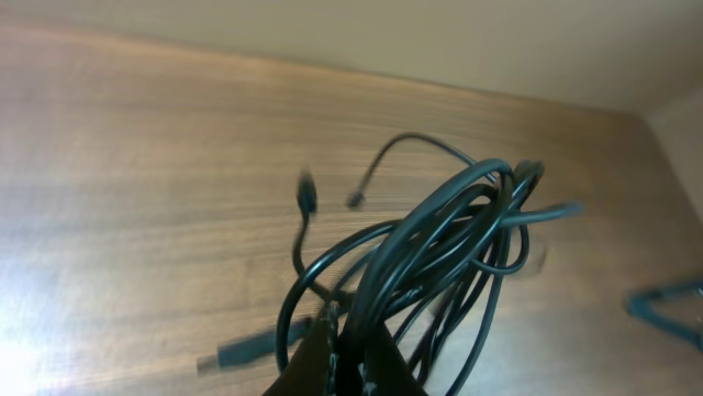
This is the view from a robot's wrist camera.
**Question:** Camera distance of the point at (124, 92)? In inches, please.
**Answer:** Its depth is about 15.7 in.

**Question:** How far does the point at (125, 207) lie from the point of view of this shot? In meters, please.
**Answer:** Depth: 0.355 m.

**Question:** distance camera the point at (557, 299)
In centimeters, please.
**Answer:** Approximately 51.9 cm.

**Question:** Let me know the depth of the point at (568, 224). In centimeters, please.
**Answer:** Roughly 59.1 cm from the viewpoint.

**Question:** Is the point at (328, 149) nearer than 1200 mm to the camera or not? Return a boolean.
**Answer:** true

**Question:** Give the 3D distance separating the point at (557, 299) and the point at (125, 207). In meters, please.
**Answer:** That's roughly 0.571 m.

